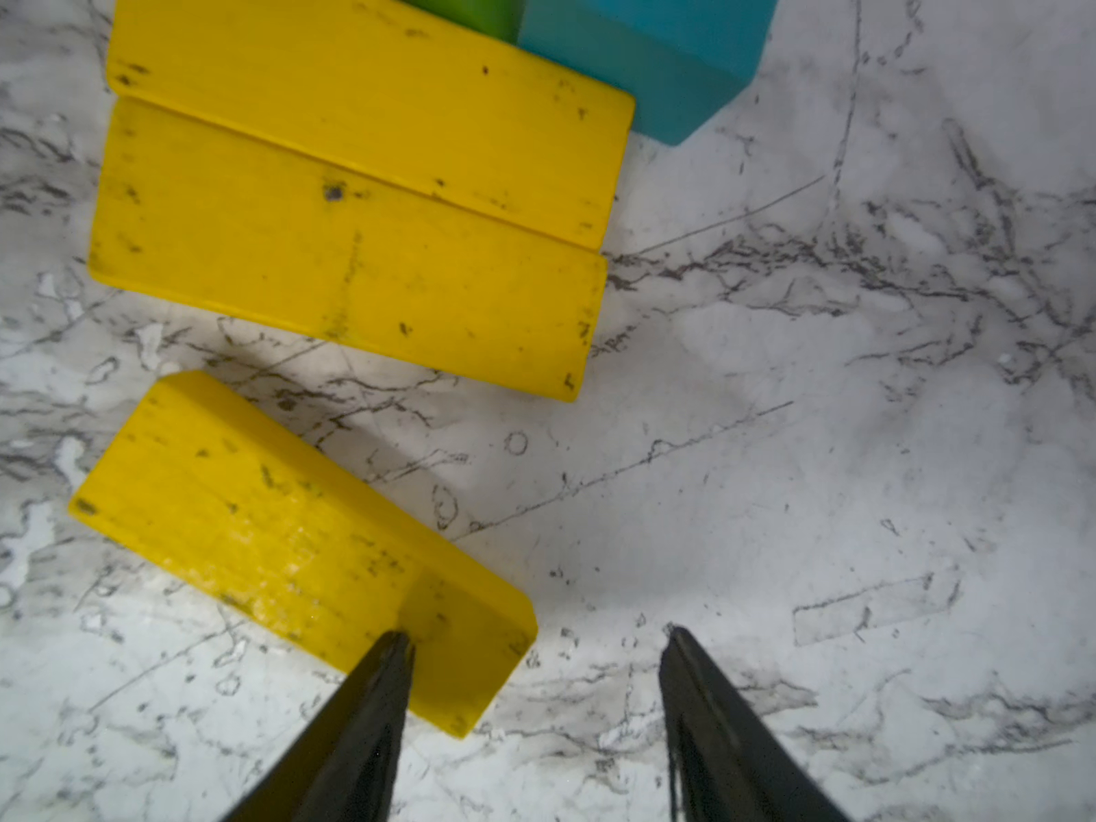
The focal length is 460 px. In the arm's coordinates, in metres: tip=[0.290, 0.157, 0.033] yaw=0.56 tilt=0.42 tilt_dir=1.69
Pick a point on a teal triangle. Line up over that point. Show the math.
Teal triangle: at (666, 64)
Going straight down, the gripper lands at: (538, 649)
Gap right in the picture ~ 0.020 m
Gap up in the picture ~ 0.108 m
Picture right, in the arm's axes = (cos(yaw), sin(yaw)) = (cos(0.56), sin(0.56)) = (0.847, 0.531)
Picture up, in the arm's axes = (-sin(yaw), cos(yaw)) = (-0.531, 0.847)
Move = gap right * picture right + gap up * picture up = 0.020 * (0.847, 0.531) + 0.108 * (-0.531, 0.847) = (-0.040, 0.102) m
Target = tip + move = (0.290, 0.157) + (-0.040, 0.102) = (0.250, 0.259) m
Distance to move = sqrt((-0.040)**2 + 0.102**2) = 0.110 m
Already lined up (within 0.02 m)? 0.110 >= 0.02, so no
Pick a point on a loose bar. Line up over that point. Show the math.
Loose bar: at (295, 549)
Going straight down, the gripper lands at: (538, 649)
Gap right in the picture ~ -0.048 m
Gap up in the picture ~ 0.024 m
Picture right, in the arm's axes = (cos(yaw), sin(yaw)) = (cos(0.56), sin(0.56)) = (0.847, 0.531)
Picture up, in the arm's axes = (-sin(yaw), cos(yaw)) = (-0.531, 0.847)
Move = gap right * picture right + gap up * picture up = -0.048 * (0.847, 0.531) + 0.024 * (-0.531, 0.847) = (-0.053, -0.005) m
Target = tip + move = (0.290, 0.157) + (-0.053, -0.005) = (0.237, 0.152) m
Distance to move = sqrt((-0.053)**2 + (-0.005)**2) = 0.053 m
Already lined up (within 0.02 m)? 0.053 >= 0.02, so no
